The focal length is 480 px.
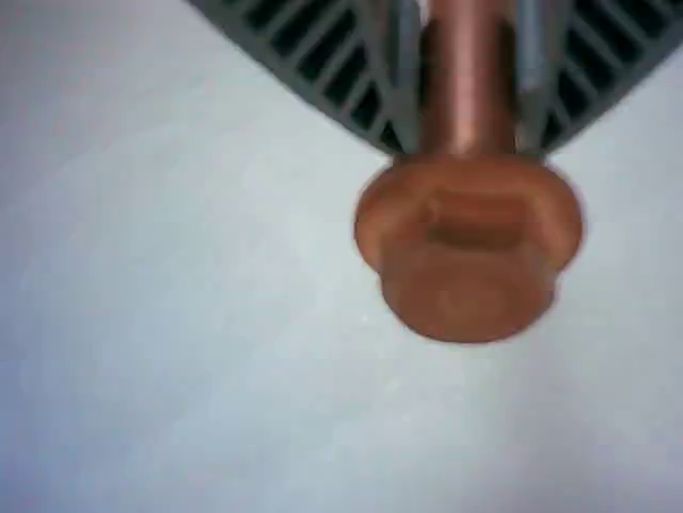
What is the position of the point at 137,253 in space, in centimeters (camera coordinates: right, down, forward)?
(-8.7, -0.1, 20.5)

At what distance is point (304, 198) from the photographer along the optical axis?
0.186 meters

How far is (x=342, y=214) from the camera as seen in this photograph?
18.7cm

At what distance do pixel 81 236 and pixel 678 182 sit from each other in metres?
0.230

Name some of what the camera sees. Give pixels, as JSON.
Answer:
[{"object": "bolt", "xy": [466, 244]}]

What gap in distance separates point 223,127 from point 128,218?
58mm

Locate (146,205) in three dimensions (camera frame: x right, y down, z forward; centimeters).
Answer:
(-7.8, -2.0, 19.4)

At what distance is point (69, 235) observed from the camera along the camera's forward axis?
0.670 feet

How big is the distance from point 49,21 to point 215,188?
77 millimetres

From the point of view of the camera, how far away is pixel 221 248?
0.200m

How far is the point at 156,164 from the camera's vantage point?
0.607 feet

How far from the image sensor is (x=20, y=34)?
16.5 cm

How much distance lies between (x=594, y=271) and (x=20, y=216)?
0.234 meters

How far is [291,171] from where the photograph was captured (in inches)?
7.12

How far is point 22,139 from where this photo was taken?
18.5cm
